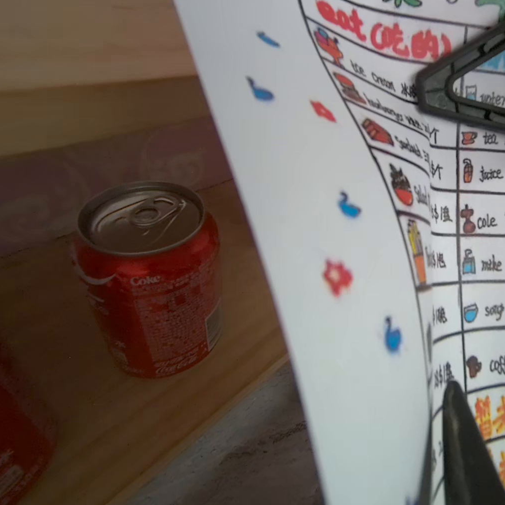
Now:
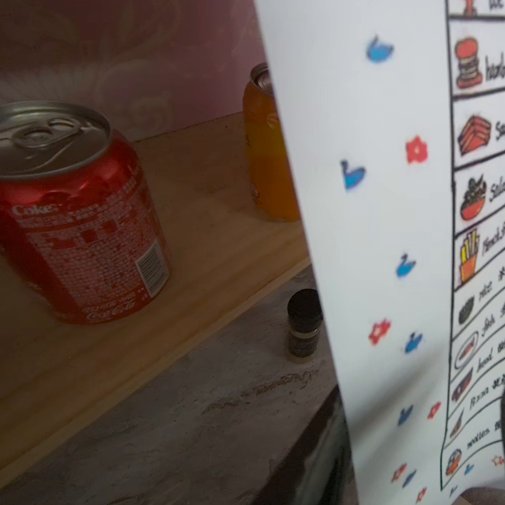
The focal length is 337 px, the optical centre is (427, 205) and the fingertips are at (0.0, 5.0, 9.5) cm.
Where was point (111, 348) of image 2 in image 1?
[174, 400]
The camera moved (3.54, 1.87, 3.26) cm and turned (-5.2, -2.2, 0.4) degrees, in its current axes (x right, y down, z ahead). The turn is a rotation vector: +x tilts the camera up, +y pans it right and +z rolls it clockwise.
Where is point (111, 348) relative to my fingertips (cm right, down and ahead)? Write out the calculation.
In image 1: (174, 400)
Lens distortion: small
With the camera's turn undone = (174, 400) rotated by (5.2, 2.2, -0.4) degrees = (206, 358)
Shift in x = 206 - 111 = 95 px
Pixels from centre = 206 - 427 = -221 px
Depth = (focal length * move right - pixels from centre * move ahead) / shift = (337 * 3.54 - (-221) * 3.26) / 95 = (1192.98 - (-720.46)) / 95 = 1913.44 / 95 = 20.1 cm
Right of the camera ~ -18.9 cm
Down from the camera ~ 8.0 cm
Offset = (right, down, depth) - fingertips = (-18.9, 8.0, 20.1) - (0.0, 5.0, 9.5) = (-18.9, 3.0, 10.6) cm
Would closing now pinch that exact spot? no
